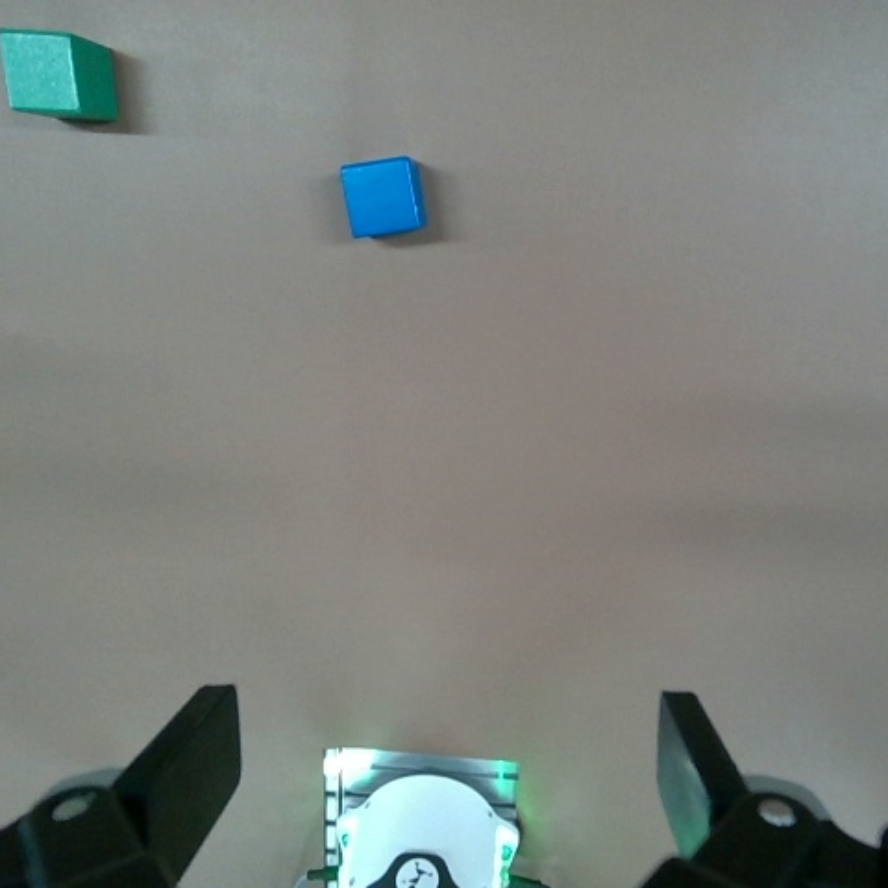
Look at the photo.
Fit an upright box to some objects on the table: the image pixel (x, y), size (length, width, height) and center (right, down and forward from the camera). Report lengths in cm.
1. green cube: [61, 74], [5.8, 5.3, 5.1], [-26.5, -25.8, 52.9] cm

